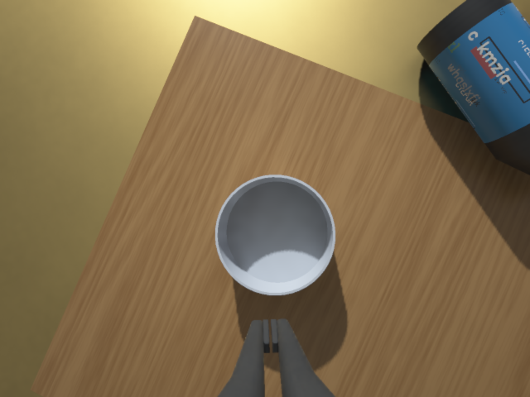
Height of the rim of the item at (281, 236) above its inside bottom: 3.0 cm
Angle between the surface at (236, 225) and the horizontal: 0 deg
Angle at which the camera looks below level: 85 deg
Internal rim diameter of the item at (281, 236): 7.4 cm
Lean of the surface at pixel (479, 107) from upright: 18 deg
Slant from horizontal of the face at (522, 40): 11 deg
